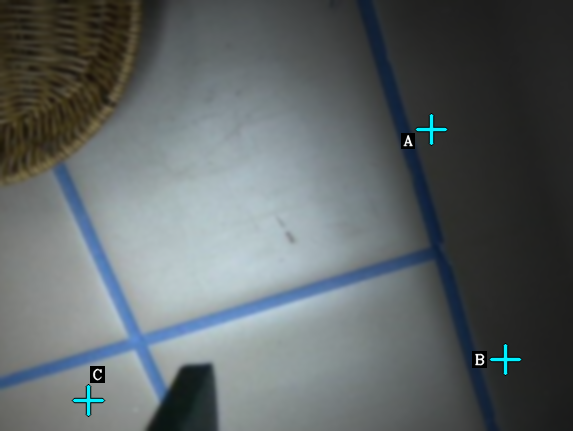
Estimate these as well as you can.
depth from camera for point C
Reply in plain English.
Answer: Somewhere near 55.7 centimeters.
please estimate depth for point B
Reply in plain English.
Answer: Approximately 51.5 centimeters.
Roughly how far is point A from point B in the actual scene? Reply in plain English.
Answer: They're about 19.9 centimeters apart.
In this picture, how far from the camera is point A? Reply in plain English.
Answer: Maybe 45.2 centimeters.
